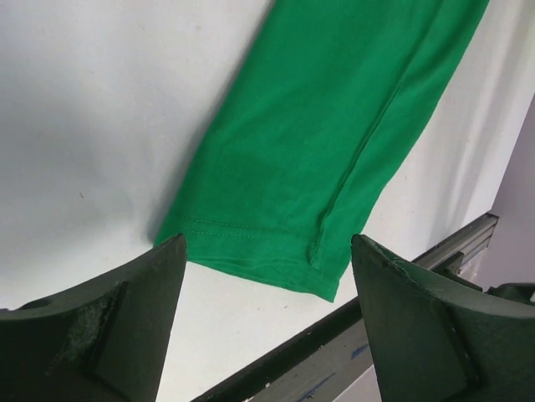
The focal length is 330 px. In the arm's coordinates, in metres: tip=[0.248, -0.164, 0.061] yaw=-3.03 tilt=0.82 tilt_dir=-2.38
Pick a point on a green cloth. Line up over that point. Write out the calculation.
Green cloth: pixel (333, 96)
Going straight down, the gripper lands at: (209, 207)
Offset right in the image ≈ 0.100 m
Offset up in the image ≈ 0.053 m
Image right, in the arm's axes = (cos(yaw), sin(yaw)) = (cos(-3.03), sin(-3.03)) = (-0.994, -0.111)
Image up, in the arm's axes = (-sin(yaw), cos(yaw)) = (0.111, -0.994)
Move = offset right × image right + offset up × image up = 0.100 × (-0.994, -0.111) + 0.053 × (0.111, -0.994) = (-0.094, -0.064) m
Target = tip + move = (0.248, -0.164) + (-0.094, -0.064) = (0.154, -0.228) m
Length of the move = √((-0.094)² + (-0.064)²) = 0.114 m
Lined up already (within 0.02 m)? 0.114 ≥ 0.02, so no
